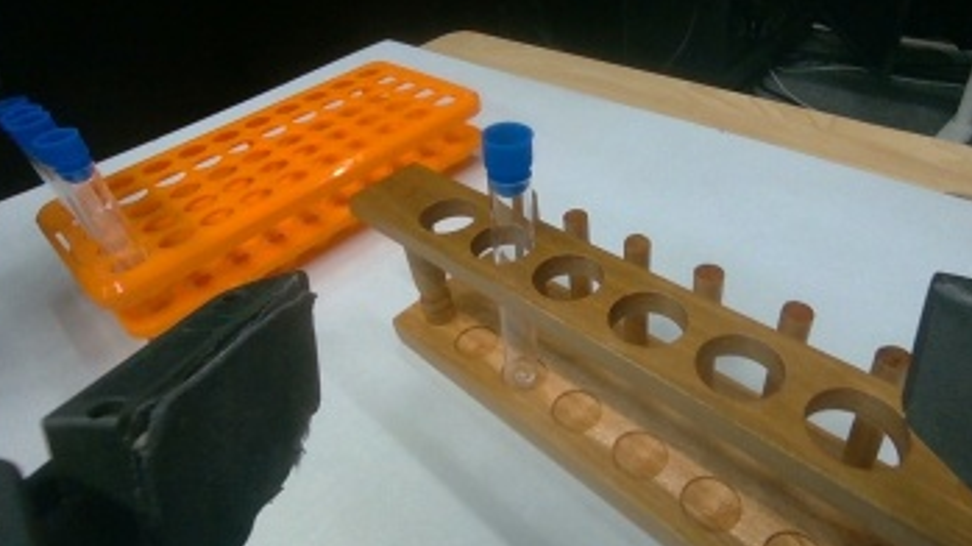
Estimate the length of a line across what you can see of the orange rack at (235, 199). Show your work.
Real size ≈ 23.8 cm
Edges: (76, 280), (478, 102)
Size in pixels = √((478 − 76)² + (280 − 102)²) = 440 px
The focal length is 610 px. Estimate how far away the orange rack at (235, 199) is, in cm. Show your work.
Distance = focal length × real size / size in pixels = 610 × 23.8 / 440 = 33.0 cm
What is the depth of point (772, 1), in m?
1.753
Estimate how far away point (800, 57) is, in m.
1.980
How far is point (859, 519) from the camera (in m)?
0.131
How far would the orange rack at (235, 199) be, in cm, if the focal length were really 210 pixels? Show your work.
Distance = focal length × real size / size in pixels = 210 × 23.8 / 440 = 11.4 cm
